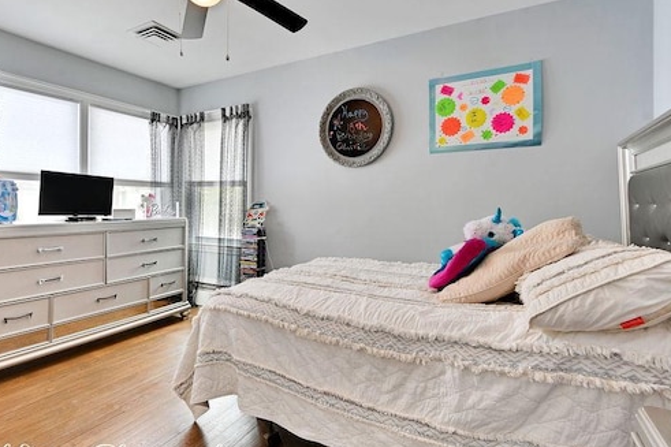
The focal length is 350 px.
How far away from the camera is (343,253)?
3338mm

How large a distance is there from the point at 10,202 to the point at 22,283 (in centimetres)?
60

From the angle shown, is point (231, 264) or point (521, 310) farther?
point (231, 264)

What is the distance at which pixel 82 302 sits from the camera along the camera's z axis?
108 inches

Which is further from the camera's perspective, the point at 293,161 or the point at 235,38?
the point at 293,161

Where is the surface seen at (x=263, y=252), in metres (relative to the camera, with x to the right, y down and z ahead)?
(-0.77, 0.28, 3.67)

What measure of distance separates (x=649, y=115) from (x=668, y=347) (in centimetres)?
193

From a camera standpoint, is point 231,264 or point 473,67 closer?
point 473,67

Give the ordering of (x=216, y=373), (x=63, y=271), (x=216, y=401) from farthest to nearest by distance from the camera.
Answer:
(x=63, y=271) > (x=216, y=401) > (x=216, y=373)

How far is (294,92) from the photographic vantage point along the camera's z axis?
349 centimetres

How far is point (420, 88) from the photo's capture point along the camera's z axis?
294 cm

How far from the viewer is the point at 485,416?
1.23 metres

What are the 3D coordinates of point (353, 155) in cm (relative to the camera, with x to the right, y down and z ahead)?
(15, -64, 323)

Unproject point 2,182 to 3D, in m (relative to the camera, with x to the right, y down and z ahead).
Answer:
(-2.40, -0.30, 2.35)

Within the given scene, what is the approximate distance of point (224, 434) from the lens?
183cm

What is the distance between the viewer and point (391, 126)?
3.04m

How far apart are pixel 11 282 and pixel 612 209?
4066mm

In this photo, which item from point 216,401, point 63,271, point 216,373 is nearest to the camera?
point 216,373

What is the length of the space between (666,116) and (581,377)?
1.05m

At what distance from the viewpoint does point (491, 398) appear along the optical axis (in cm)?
122

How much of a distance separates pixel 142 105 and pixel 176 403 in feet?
10.6

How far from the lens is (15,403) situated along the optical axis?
79.8 inches

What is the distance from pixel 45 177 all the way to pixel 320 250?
2.43m
